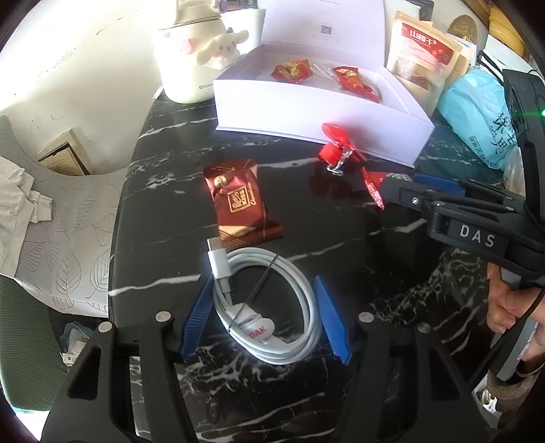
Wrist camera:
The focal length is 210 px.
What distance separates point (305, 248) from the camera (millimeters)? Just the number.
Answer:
136
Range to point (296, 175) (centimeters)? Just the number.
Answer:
17.1
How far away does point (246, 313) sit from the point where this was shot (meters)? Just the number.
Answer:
0.101
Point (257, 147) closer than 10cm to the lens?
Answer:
No
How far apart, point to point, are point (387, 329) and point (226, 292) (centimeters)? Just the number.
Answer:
8.2
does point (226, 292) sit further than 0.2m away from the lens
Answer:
No
